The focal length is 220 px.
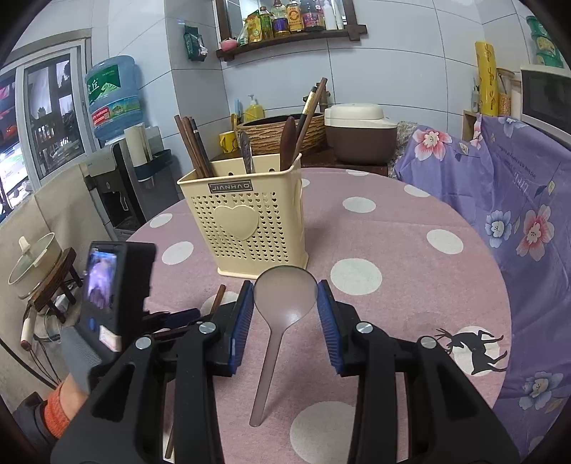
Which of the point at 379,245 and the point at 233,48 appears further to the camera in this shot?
the point at 233,48

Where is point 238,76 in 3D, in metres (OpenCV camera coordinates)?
(-0.259, -0.854, 0.977)

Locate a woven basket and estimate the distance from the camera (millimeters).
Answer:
[264, 138], 723 millimeters

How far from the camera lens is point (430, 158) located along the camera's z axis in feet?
1.74

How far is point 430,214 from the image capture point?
0.38 meters

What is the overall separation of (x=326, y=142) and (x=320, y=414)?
843 millimetres

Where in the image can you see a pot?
(31, 264)

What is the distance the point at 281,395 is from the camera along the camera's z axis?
0.17m

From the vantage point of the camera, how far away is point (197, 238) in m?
0.42

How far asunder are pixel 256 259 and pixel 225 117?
109.0 centimetres

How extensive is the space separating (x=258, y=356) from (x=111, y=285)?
16.6cm

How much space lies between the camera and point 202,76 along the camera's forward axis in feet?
2.77

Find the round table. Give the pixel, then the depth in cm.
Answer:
(410, 250), 30.7 cm

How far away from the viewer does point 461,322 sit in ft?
0.60

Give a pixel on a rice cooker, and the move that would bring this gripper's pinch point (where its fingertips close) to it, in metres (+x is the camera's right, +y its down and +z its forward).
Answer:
(360, 131), offset (0.216, -0.320, 0.430)

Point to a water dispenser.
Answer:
(110,142)

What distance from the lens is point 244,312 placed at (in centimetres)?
10.0

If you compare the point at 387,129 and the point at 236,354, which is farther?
the point at 387,129

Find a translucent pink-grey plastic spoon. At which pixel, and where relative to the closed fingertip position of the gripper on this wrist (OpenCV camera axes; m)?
(283, 303), offset (-0.002, 0.007, -0.003)

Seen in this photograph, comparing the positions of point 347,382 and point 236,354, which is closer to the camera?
point 236,354

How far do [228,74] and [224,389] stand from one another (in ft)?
4.41

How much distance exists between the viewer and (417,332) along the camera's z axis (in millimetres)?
195

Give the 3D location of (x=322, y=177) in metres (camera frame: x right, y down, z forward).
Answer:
(0.103, -0.148, 0.594)
